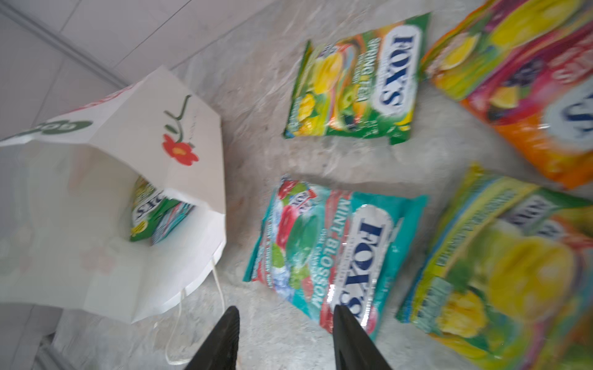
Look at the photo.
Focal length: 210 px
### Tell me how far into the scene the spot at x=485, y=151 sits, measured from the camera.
Roughly 180 millimetres from the viewpoint.

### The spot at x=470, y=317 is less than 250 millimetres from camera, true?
yes

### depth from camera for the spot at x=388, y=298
The depth is 187 millimetres.

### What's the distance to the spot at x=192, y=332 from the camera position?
295 millimetres.

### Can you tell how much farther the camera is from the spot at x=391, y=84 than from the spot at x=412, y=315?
Just about 56 millimetres.

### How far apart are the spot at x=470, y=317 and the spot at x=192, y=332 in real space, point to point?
Straight line: 317 millimetres.

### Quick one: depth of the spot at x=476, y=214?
The camera is 148 millimetres from the spot at x=476, y=214.

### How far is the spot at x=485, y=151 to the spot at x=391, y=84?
It comes to 102 millimetres.

